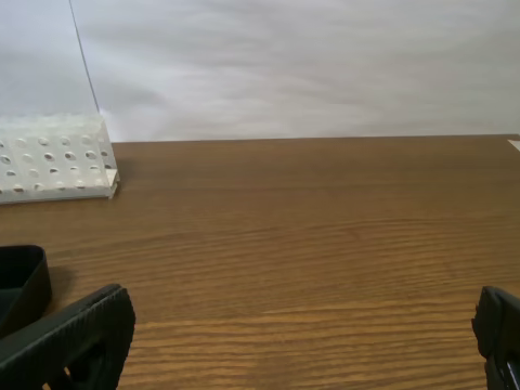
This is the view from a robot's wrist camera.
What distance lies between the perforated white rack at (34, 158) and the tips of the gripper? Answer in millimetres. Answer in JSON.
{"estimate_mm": 443}
